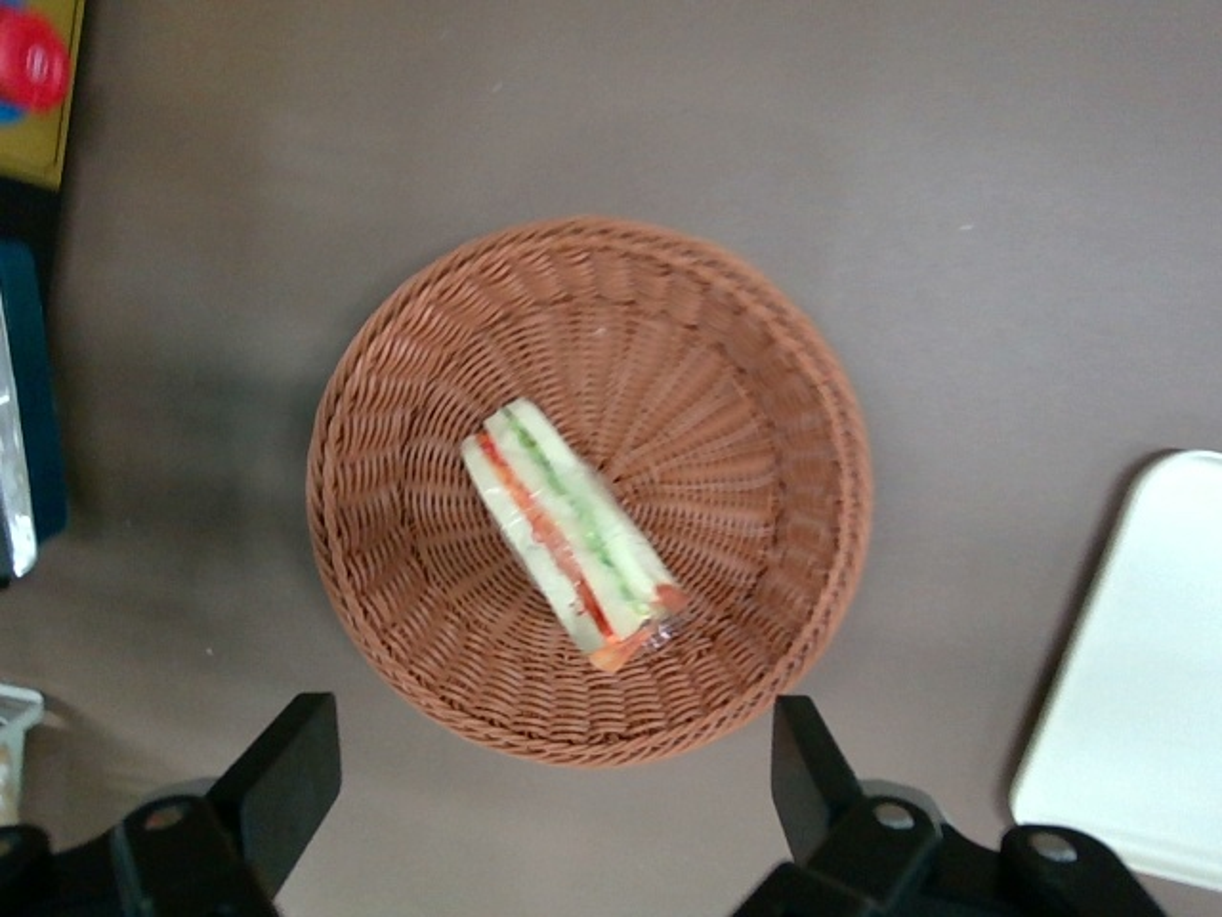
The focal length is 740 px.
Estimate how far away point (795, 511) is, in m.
0.412
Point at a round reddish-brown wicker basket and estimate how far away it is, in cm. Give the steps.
Location: (743, 384)
Edge pixels: (308, 492), (869, 492)
Size in pixels = 869 − 308 = 561 px
True size ≈ 29.0 cm
Depth = focal length × true size ÷ size in pixels = 740 × 29.0 ÷ 561 = 38.3 cm
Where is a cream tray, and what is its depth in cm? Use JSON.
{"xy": [1146, 669], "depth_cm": 45.0}
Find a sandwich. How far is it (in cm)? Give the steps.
Location: (569, 537)
Edge pixels: (523, 566), (615, 501)
Size in pixels = √((615 − 523)² + (566 − 501)²) = 113 px
True size ≈ 5.3 cm
Depth = focal length × true size ÷ size in pixels = 740 × 5.3 ÷ 113 = 34.7 cm
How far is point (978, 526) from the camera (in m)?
0.438
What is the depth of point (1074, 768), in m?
0.463
